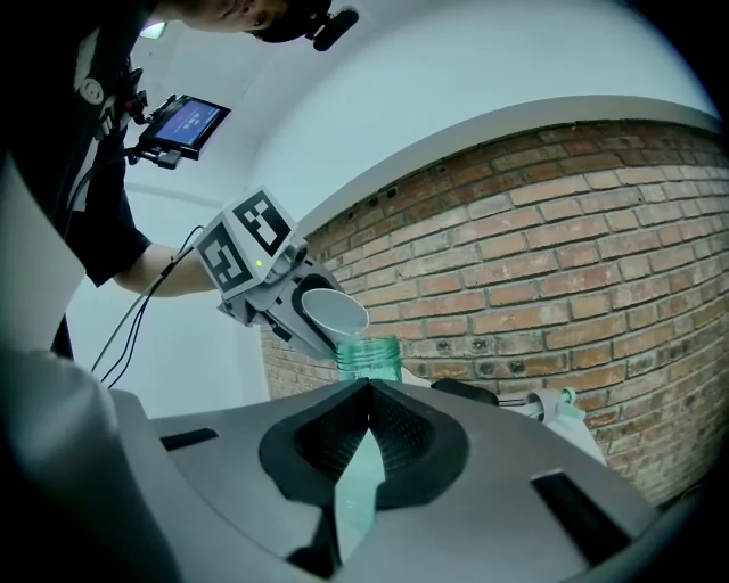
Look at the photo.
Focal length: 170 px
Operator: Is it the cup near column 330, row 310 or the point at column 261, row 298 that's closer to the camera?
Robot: the point at column 261, row 298
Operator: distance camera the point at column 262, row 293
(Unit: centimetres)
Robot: about 14.9 cm
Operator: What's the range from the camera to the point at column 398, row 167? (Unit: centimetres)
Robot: about 42.4 cm
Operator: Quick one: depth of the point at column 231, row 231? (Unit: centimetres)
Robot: about 10.4 cm
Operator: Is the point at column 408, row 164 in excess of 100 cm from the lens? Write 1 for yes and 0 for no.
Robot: 0
